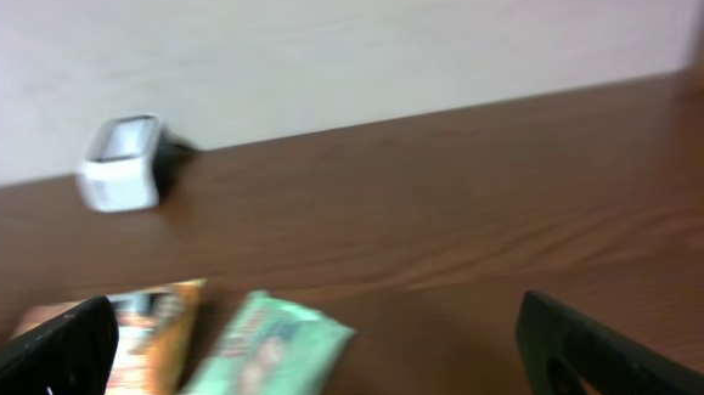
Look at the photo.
Someone behind the camera is looking at the scanner at (x=122, y=164). Which way should they turn their head to see the mint-green packet at (x=268, y=355), left or right?
(A) left
(B) right
(B)
Measured horizontally, which is nearer the left border of the photo: the mint-green packet at (x=268, y=355) or the scanner at (x=122, y=164)?
(A) the scanner
(B) the mint-green packet
(A)
